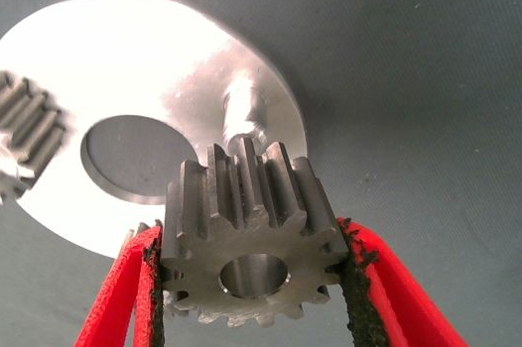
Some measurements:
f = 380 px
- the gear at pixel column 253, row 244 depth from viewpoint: 7.8 cm
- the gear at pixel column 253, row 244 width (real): 3.7 cm
